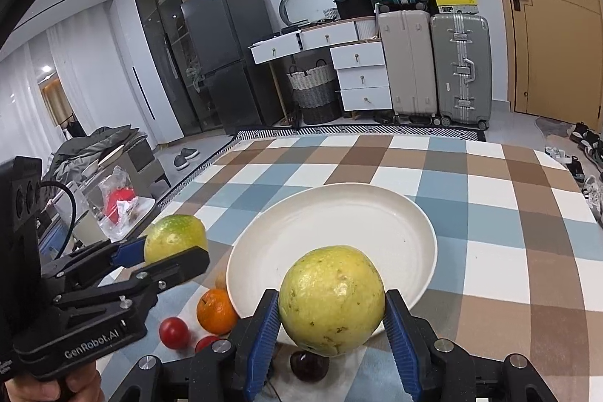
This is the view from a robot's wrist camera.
versus the dark cherry, the yellow-green round fruit at pixel (331, 300) in camera depth: closer
The way the yellow-green round fruit at pixel (331, 300) must go, vertically in the frame, to land at the dark cherry is down.
